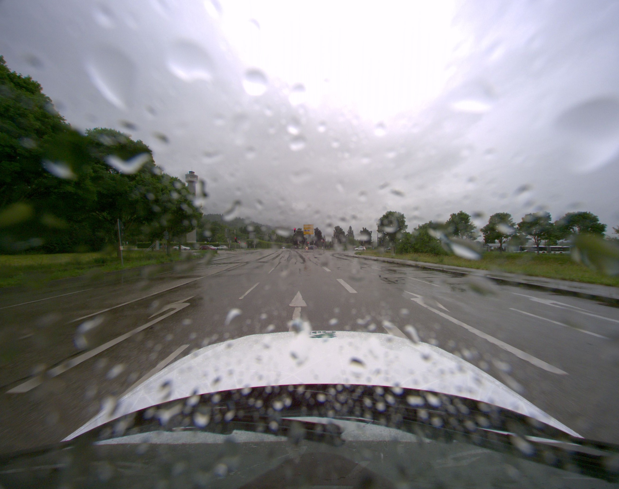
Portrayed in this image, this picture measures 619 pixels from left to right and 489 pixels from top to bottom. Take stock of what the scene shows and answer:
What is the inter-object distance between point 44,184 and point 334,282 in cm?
1814

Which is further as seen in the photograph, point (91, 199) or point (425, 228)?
point (425, 228)

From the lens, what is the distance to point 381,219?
53.0m

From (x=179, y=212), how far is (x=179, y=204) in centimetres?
631

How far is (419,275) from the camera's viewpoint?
460 inches

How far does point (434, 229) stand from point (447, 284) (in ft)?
158

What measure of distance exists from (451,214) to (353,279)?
56258 mm

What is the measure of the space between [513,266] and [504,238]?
51.5 metres

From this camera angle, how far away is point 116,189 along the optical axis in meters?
18.6

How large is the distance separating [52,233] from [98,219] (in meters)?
33.6

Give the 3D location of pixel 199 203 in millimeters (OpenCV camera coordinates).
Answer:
(-16522, -5575, 33348)

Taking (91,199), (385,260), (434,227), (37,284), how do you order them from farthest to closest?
(434,227) → (385,260) → (91,199) → (37,284)

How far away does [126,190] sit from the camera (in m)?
19.0

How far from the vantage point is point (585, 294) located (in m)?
6.73

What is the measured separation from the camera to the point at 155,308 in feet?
19.1

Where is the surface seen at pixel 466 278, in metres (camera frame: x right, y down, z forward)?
(6.91, 1.59, 10.46)

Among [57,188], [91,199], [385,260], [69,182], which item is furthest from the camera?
[385,260]

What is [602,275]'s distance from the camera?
902cm

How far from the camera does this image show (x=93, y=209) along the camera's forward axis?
23.8 meters

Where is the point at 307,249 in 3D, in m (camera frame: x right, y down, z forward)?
(-1.52, 1.45, 53.25)

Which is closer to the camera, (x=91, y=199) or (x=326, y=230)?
(x=91, y=199)

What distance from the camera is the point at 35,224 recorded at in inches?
1626
